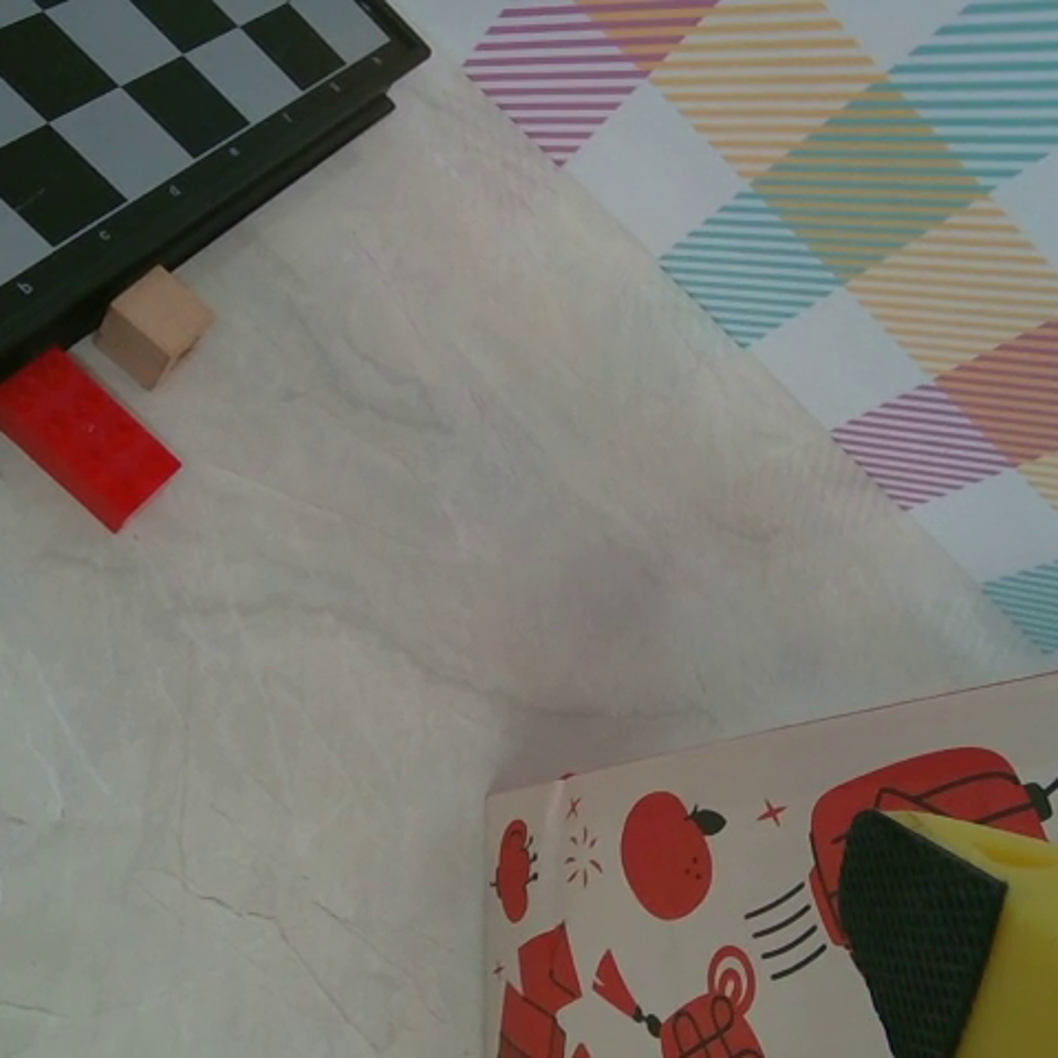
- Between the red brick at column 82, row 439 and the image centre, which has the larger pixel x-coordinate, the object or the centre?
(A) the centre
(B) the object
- A
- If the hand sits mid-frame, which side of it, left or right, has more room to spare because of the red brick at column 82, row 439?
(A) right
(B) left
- A
